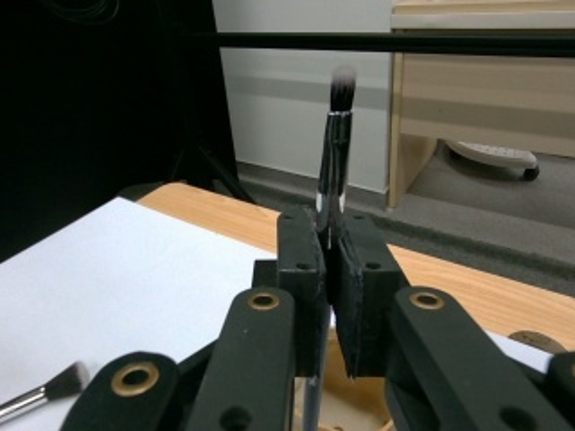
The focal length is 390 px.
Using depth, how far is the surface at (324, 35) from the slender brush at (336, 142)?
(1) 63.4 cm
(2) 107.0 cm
(2) 107.0 cm
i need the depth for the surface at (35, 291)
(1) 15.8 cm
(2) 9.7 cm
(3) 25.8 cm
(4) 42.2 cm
(4) 42.2 cm
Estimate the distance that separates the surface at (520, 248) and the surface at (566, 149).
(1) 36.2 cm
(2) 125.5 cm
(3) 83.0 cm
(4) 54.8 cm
(1) 36.2 cm
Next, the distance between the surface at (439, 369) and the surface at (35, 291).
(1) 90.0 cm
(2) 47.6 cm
(2) 47.6 cm
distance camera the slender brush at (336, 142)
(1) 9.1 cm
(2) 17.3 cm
(1) 9.1 cm
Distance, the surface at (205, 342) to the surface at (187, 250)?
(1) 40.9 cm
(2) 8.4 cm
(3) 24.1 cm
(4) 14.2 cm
(4) 14.2 cm
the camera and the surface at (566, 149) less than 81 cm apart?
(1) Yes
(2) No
(2) No
